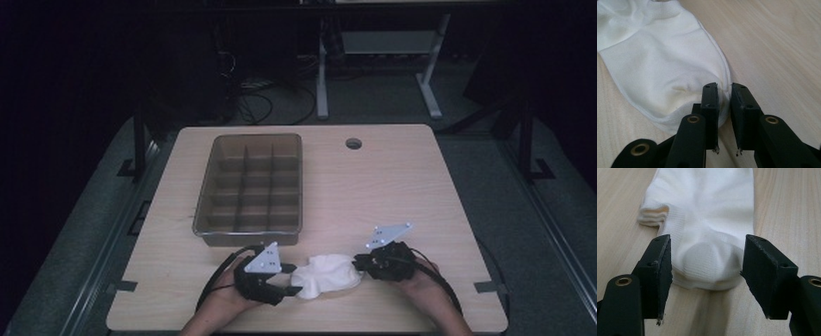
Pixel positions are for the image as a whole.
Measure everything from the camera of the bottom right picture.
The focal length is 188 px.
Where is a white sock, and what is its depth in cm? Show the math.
Position in the image: (707, 207)
Opposite edges: (639, 212), (753, 212)
Apparent span = 753 − 639 = 114 px
Actual span ≈ 9.0 cm
Distance from the camera = focal length × actual span / apparent span = 188 × 9.0 / 114 = 14.8 cm
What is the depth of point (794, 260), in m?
0.139
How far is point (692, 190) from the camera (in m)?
0.155
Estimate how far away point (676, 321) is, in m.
0.115
